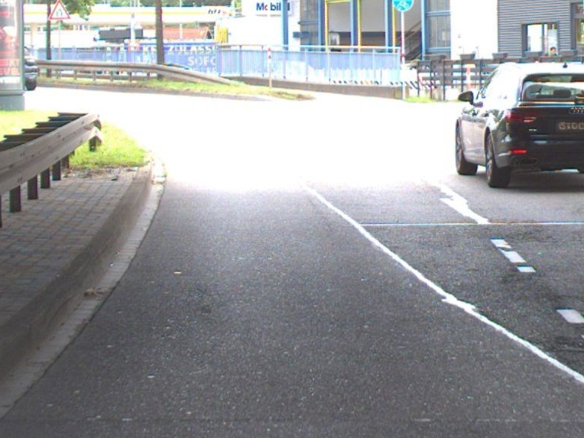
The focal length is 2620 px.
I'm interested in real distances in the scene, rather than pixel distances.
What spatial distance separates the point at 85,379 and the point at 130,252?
6.68m

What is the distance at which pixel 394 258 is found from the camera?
2073cm

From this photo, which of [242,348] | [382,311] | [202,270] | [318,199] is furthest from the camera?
[318,199]

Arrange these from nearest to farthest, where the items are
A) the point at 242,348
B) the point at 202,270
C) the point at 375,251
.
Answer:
the point at 242,348 < the point at 202,270 < the point at 375,251

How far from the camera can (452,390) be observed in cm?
1277

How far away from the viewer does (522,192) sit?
29.3m

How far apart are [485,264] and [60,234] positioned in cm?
343

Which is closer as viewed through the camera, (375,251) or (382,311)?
(382,311)

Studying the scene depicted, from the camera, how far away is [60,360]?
14018 millimetres

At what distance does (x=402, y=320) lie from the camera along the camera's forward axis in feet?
53.0

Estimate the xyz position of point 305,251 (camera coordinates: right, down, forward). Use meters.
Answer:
(0.11, 0.26, 21.52)

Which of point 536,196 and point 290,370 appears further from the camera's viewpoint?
point 536,196

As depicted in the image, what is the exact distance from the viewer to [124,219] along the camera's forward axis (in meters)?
23.1

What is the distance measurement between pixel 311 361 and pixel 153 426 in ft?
8.32

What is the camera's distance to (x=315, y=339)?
1519cm

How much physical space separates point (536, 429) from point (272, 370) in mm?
2427

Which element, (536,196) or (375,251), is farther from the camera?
(536,196)

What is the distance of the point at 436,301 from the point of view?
57.0 feet

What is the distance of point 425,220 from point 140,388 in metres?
12.0

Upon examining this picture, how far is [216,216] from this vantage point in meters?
25.2

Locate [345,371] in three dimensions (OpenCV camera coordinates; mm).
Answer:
(272, 775, 13497)

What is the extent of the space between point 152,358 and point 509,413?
2.68m

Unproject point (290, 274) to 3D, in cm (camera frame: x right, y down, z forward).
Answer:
(-1, 40, 1919)
